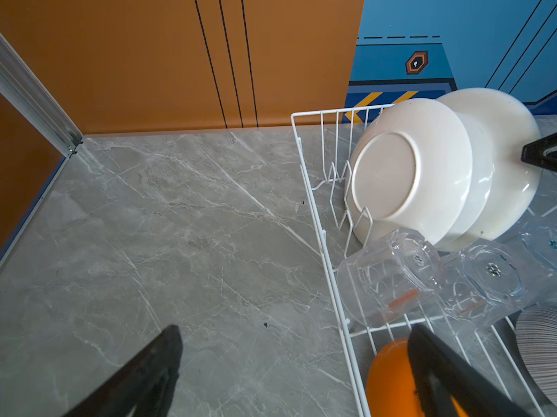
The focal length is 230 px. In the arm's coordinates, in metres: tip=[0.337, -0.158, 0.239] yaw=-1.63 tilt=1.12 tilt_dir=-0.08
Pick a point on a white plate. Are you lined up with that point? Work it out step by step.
White plate: pixel (410, 161)
Where the gripper would land if lowered vertically: (286, 377)
Offset right in the picture ≈ 0.143 m
Offset up in the picture ≈ 0.188 m
Picture right, in the arm's axes = (cos(yaw), sin(yaw)) = (cos(-1.63), sin(-1.63)) = (-0.059, -0.998)
Picture up, in the arm's axes = (-sin(yaw), cos(yaw)) = (0.998, -0.059)
Move = offset right * picture right + offset up * picture up = 0.143 * (-0.059, -0.998) + 0.188 * (0.998, -0.059) = (0.179, -0.154) m
Goal = tip + move = (0.337, -0.158) + (0.179, -0.154) = (0.516, -0.312) m
Distance to move = sqrt(0.179^2 + (-0.154)^2) = 0.236 m
Lined up (within 0.02 m)? 0.236 >= 0.02, so no
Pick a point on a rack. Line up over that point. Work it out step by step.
Rack: pixel (489, 348)
Where the gripper would land if lowered vertically: (286, 377)
Offset right in the picture ≈ 0.252 m
Offset up in the picture ≈ 0.024 m
Picture right, in the arm's axes = (cos(yaw), sin(yaw)) = (cos(-1.63), sin(-1.63)) = (-0.059, -0.998)
Picture up, in the arm's axes = (-sin(yaw), cos(yaw)) = (0.998, -0.059)
Move = offset right * picture right + offset up * picture up = 0.252 * (-0.059, -0.998) + 0.024 * (0.998, -0.059) = (0.009, -0.253) m
Goal = tip + move = (0.337, -0.158) + (0.009, -0.253) = (0.346, -0.411) m
Distance to move = sqrt(0.009^2 + (-0.253)^2) = 0.253 m
Lined up before the move (within 0.02 m)? 0.253 >= 0.02, so no
